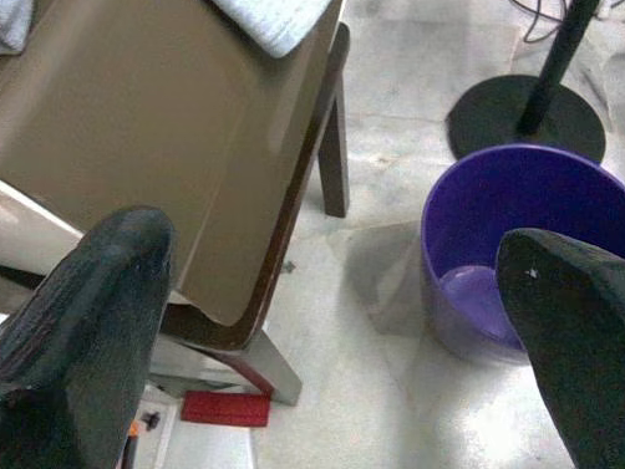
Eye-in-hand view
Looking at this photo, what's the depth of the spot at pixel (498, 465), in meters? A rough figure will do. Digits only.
0.75
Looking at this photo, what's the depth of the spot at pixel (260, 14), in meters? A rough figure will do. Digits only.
0.27
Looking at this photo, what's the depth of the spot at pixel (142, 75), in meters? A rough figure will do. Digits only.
0.22
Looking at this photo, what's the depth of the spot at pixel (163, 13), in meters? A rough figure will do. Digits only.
0.23
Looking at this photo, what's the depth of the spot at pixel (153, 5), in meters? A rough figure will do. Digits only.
0.23
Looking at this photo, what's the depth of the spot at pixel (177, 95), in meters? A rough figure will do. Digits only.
0.24
